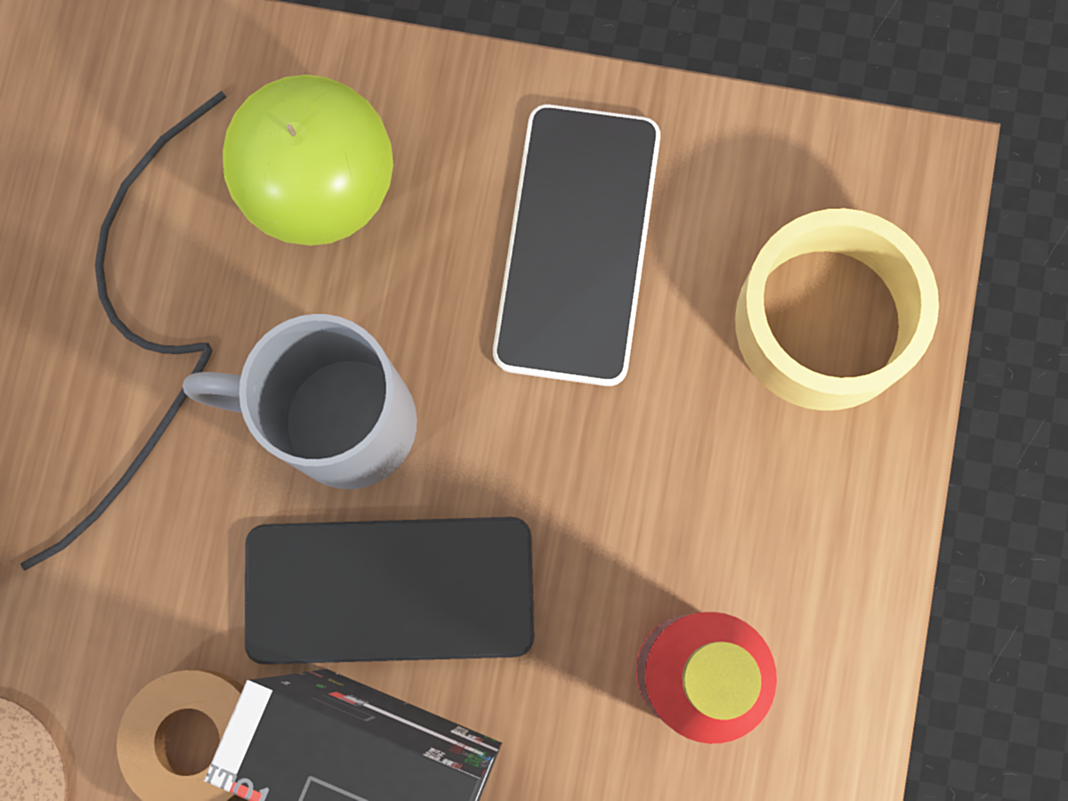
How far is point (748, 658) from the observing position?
0.557m

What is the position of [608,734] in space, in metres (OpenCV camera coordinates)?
(0.037, 0.165, 0.695)

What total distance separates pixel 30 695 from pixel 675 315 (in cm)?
37.8

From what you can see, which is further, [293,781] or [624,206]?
[624,206]

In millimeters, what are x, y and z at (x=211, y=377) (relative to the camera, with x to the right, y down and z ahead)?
(-147, -10, 641)

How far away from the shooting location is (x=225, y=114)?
0.753 metres

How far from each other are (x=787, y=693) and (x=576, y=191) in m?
0.276

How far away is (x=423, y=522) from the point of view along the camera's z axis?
27.80 inches

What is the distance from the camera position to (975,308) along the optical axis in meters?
1.523

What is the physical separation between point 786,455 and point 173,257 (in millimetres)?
335

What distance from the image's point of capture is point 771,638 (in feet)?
2.299

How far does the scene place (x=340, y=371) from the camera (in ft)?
2.375

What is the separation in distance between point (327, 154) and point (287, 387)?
0.387 feet

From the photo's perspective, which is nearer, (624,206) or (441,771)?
(441,771)

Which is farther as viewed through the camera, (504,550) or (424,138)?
(424,138)

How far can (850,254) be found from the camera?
28.72 inches

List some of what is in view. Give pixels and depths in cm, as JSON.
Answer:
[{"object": "box", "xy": [344, 745], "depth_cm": 52.3}]

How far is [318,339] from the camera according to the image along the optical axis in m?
0.668
